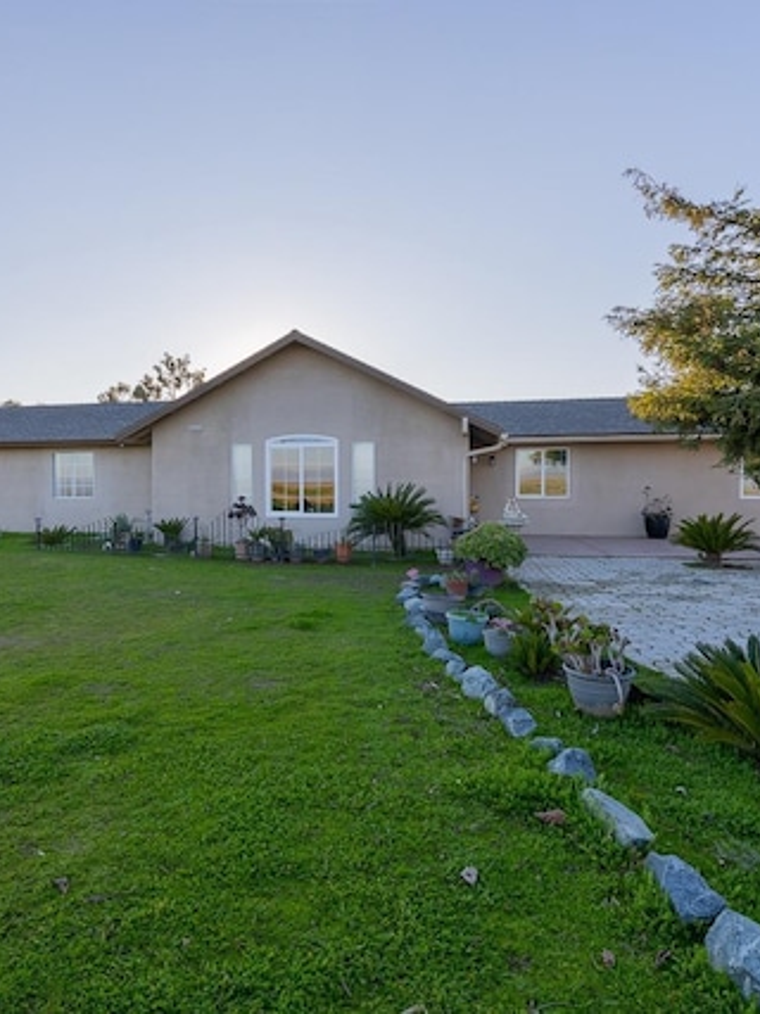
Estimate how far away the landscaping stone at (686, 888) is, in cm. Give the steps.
Edge pixels: (649, 853), (713, 921)
True size ≈ 34.3 cm
Apparent size = √((713 − 649)² + (921 − 853)²) = 93 px
Focal length ≈ 610 px
Distance = focal length × true size / apparent size = 610 × 34.3 / 93 = 225.0 cm
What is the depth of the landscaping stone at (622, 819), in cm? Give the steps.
Edge pixels: (586, 787), (648, 848)
True size ≈ 38.7 cm
Apparent size = √((648 − 586)² + (848 − 787)²) = 87 px
Distance = focal length × true size / apparent size = 610 × 38.7 / 87 = 271.3 cm
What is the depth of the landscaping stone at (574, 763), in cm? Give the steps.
Edge pixels: (547, 762), (597, 777)
True size ≈ 27.5 cm
Apparent size = √((597 − 547)² + (777 − 762)²) = 52 px
Distance = focal length × true size / apparent size = 610 × 27.5 / 52 = 322.6 cm
